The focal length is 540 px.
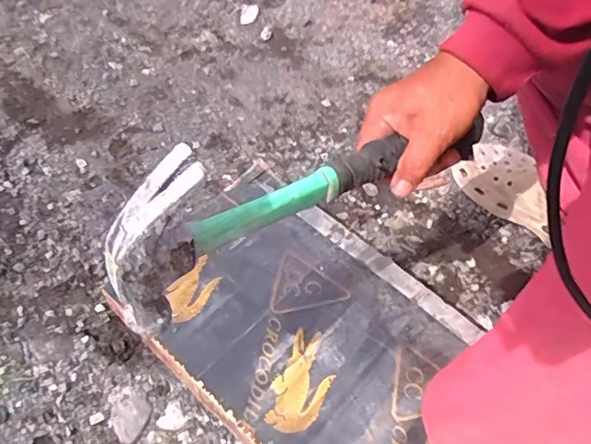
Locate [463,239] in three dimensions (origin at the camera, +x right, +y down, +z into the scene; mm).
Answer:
(223, 23, 715)

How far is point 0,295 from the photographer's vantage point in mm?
631

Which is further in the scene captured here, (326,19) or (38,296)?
(326,19)

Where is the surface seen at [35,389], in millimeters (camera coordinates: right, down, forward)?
(-281, 181, 573)

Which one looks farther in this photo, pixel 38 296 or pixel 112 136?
pixel 112 136

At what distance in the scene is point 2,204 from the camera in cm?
69.8

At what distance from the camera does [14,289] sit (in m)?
0.637

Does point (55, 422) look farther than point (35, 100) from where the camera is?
No

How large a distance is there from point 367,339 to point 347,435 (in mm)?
102

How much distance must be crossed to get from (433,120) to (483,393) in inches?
8.32

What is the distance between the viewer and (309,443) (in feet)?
1.671

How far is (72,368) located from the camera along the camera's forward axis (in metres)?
0.590

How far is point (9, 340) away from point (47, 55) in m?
0.466

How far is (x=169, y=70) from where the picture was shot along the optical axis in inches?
33.55

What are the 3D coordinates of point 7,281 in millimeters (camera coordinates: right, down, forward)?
(-347, 71, 640)

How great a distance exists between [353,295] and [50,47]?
25.04 inches

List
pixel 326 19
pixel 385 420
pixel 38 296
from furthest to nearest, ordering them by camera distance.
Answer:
pixel 326 19, pixel 38 296, pixel 385 420

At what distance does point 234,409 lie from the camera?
1.708ft

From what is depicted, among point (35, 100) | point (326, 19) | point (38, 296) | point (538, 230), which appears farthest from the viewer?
point (326, 19)

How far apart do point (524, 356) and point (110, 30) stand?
0.798 metres

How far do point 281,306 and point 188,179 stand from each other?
0.324 meters

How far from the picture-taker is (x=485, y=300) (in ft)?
2.182

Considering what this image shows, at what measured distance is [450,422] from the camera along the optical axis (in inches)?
16.77
